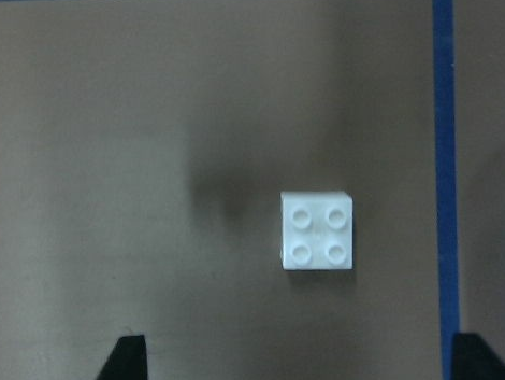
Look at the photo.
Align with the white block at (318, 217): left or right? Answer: right
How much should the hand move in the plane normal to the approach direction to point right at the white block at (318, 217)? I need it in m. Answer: 0.012 right, 0.026 up
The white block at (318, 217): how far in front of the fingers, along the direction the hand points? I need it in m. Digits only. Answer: 0.062
